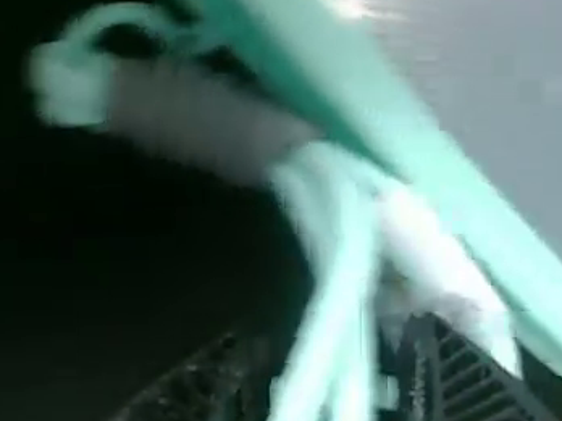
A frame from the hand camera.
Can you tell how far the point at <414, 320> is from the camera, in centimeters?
about 13.2 cm

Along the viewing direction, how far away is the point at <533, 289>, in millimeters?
about 135 mm

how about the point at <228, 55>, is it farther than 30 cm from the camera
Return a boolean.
false

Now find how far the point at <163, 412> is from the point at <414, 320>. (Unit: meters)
about 0.049 m

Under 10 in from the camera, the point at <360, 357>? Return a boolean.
true

